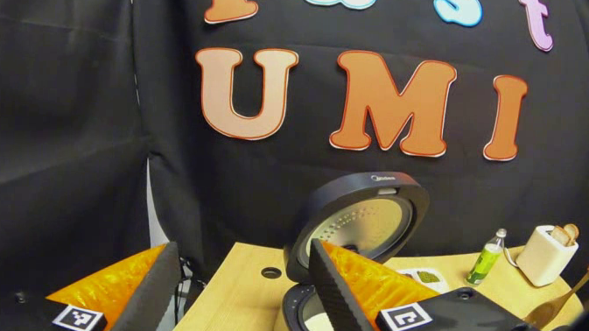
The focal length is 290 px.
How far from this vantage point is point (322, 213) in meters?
0.368

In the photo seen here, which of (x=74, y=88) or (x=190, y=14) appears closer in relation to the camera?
(x=74, y=88)

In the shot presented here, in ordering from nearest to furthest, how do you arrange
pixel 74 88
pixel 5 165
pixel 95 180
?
pixel 5 165, pixel 74 88, pixel 95 180

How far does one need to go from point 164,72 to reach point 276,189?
0.608 meters

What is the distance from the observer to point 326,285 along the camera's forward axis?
131 millimetres

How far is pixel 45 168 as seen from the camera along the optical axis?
46.8 centimetres

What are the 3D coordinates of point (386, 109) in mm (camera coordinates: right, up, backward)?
(275, 177, -777)

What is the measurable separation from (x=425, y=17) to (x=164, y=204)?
120.5 cm

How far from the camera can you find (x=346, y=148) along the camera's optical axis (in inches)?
32.75

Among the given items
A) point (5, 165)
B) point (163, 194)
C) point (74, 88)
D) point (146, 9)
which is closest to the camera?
point (5, 165)

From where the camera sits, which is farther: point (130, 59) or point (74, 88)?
point (130, 59)

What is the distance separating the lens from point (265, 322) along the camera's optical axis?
550 mm

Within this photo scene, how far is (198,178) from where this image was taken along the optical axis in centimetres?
103.0

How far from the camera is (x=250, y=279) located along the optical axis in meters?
0.718

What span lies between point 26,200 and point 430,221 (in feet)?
3.792

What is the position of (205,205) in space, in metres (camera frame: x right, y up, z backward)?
(-0.350, -0.189, -1.071)

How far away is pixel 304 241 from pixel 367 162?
49.5 cm

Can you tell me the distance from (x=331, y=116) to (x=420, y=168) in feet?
1.122

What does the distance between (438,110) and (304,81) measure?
42.9 centimetres

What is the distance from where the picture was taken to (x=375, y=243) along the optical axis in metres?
0.485

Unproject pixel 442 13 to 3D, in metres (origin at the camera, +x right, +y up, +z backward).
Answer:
(0.498, 0.500, -0.665)

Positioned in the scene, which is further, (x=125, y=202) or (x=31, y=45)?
(x=125, y=202)

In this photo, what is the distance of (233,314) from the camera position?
561 mm
